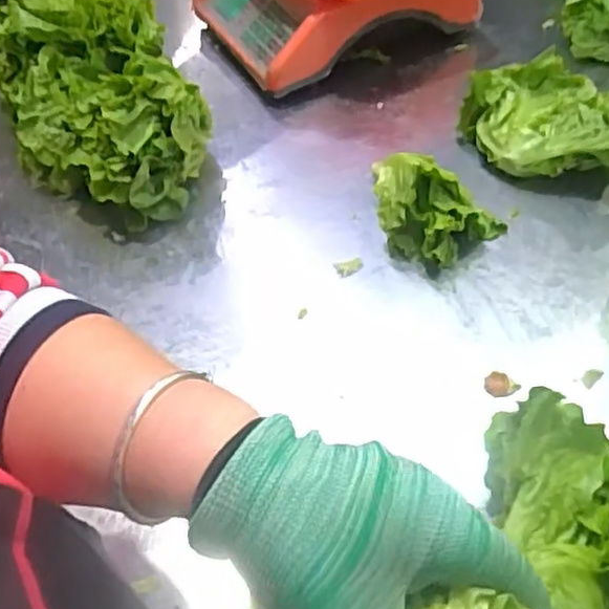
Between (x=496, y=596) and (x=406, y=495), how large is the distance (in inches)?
1.81

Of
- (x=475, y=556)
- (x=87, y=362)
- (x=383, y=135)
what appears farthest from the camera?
(x=383, y=135)

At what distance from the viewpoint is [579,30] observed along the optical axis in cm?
79.5

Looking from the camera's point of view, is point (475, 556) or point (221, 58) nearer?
point (475, 556)

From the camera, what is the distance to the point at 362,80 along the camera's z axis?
0.833 meters

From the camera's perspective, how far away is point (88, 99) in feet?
2.189

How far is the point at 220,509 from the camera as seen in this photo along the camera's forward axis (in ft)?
0.844

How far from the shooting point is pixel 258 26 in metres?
0.828

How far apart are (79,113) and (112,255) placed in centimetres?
14.2

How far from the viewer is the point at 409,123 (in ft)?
2.571

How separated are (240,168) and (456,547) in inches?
22.14

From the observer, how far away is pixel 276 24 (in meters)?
0.810

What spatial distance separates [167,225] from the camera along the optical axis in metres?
0.685

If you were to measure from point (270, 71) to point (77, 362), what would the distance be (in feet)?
1.837

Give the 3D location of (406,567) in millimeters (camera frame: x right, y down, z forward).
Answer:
(35, 87, 245)

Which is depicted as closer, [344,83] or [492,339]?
[492,339]

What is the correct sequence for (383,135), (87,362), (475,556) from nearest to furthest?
1. (475,556)
2. (87,362)
3. (383,135)

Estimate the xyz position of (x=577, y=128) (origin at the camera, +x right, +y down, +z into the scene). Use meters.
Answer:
(0.268, -0.174, 0.667)

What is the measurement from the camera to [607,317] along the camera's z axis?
583 mm

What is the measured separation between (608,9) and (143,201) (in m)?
0.605

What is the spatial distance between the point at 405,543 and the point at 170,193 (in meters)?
0.483

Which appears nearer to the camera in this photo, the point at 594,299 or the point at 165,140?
the point at 594,299

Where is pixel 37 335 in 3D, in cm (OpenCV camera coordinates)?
(-11.7, 1.2, 31.9)
